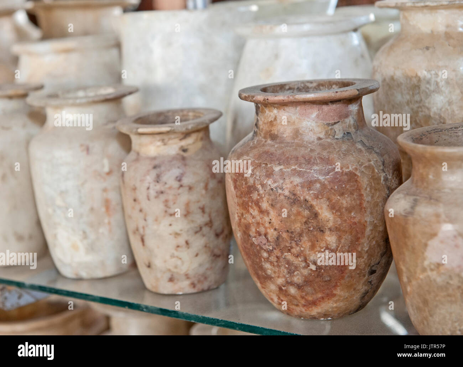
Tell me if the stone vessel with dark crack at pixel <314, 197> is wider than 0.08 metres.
yep

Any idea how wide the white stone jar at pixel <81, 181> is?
approximately 0.070 metres

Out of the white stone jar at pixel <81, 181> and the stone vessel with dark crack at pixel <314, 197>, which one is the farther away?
the white stone jar

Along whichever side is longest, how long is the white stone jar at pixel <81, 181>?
approximately 0.153 metres

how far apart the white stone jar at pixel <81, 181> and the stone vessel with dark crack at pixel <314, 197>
approximately 0.226 metres

